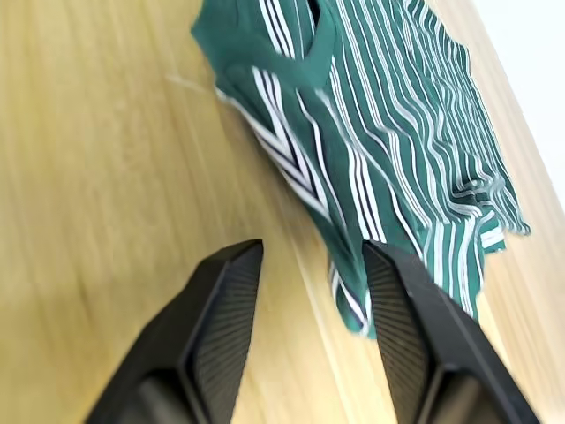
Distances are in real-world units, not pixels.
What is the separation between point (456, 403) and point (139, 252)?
9.9 cm

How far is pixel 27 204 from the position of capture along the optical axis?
0.08m

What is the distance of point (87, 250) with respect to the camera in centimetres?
8.8

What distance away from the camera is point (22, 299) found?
0.08 meters

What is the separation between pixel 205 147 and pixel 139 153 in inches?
1.06

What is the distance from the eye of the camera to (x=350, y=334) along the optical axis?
0.14 meters

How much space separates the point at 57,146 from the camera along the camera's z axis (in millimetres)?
90

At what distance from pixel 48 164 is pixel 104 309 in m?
0.05

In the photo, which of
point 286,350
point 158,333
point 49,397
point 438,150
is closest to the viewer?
point 158,333

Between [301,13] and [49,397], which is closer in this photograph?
[49,397]

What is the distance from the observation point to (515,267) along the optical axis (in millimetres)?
304

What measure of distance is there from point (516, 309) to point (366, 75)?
28.0 cm

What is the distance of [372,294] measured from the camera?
0.286ft

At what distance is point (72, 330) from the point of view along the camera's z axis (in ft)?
0.28

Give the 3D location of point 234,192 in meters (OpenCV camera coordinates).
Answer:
(-0.023, -0.015, 0.123)

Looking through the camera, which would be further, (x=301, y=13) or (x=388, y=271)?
(x=301, y=13)

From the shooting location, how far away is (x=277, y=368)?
4.51 inches

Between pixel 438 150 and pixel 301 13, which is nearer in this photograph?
pixel 301 13

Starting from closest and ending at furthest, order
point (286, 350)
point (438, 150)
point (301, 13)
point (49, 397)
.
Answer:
point (49, 397) < point (286, 350) < point (301, 13) < point (438, 150)

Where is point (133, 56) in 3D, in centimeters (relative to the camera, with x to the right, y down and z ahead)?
(-6.4, -7.2, 11.3)

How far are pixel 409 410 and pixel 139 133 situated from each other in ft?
0.41

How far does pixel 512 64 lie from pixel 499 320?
1.952 ft

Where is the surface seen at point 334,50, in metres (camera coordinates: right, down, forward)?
(0.033, -0.114, 0.175)
